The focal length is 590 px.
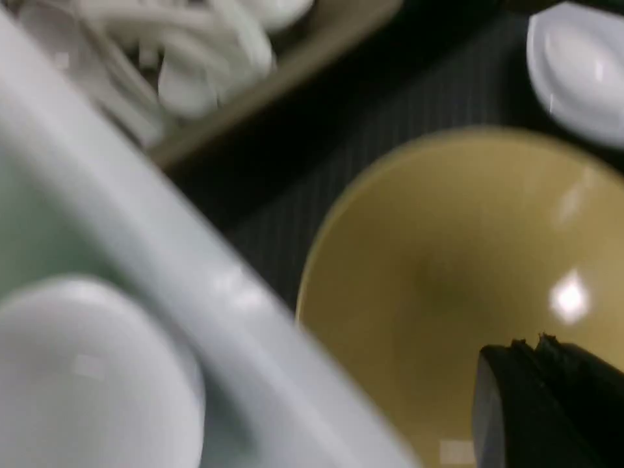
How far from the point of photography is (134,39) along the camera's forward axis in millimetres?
412

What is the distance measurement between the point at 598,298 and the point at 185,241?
25.2 cm

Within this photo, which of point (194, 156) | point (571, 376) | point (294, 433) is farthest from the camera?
point (194, 156)

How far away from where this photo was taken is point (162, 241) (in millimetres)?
230

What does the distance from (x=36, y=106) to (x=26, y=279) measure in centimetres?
15.1

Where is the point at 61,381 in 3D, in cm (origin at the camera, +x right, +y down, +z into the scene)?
(-12.4, 7.3, 28.9)

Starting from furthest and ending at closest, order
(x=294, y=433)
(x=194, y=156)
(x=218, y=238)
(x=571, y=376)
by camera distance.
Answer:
1. (x=218, y=238)
2. (x=194, y=156)
3. (x=294, y=433)
4. (x=571, y=376)

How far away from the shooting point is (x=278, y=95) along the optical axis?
0.324 m

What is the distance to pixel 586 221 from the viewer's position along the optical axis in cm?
34.9

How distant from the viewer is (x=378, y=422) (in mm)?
211

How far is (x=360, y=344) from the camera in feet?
1.101

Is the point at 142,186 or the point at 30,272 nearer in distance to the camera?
the point at 142,186

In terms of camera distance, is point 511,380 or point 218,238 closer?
point 511,380

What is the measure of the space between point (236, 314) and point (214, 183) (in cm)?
18.6

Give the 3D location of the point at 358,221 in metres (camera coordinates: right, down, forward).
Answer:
(0.026, -0.007, 0.324)

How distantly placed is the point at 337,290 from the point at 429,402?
0.094m

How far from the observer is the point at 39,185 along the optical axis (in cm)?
35.3

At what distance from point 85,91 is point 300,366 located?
0.924ft

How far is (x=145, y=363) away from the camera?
0.279 m

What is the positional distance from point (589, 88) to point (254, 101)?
0.259 m

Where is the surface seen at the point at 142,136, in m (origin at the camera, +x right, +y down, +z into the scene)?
(-0.113, -0.065, 0.395)

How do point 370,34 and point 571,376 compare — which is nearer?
point 571,376

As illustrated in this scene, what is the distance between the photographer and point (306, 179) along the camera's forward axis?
403 mm
